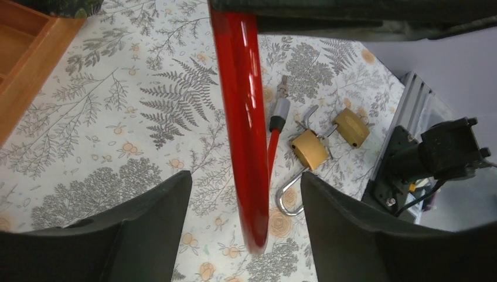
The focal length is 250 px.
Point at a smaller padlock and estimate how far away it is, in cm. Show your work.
Pixel: (309, 150)
Opposite edges: (299, 136), (320, 164)
Size in pixels = sqrt((320 - 299)^2 + (164 - 136)^2) = 35 px
Actual size ≈ 5.6 cm
Distance from the camera = focal length * actual size / size in pixels = 250 * 5.6 / 35 = 40.0 cm
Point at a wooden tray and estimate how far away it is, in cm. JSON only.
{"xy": [24, 60], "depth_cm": 25.1}
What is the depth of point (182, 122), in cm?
34.9
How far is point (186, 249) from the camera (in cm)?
29.5
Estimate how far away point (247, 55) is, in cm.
7.0
